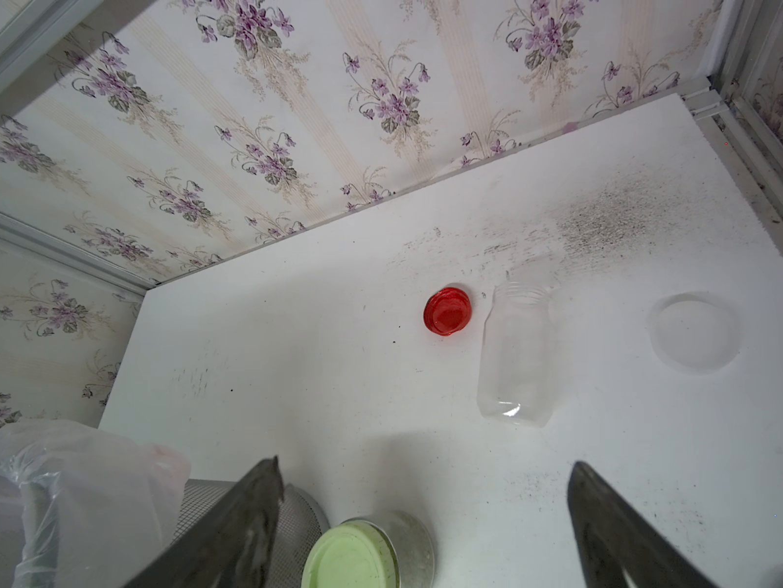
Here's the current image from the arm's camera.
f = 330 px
On the horizontal axis of the image, the gripper is positioned relative to the red lid on the left.
The depth of the green-lidded jar relative to the red lid, from the camera's perspective: closer.
Best lateral move for the gripper to line up with the green-lidded jar: left.
Looking at the image, the green-lidded jar is positioned relative to the red lid in this vertical direction: down.
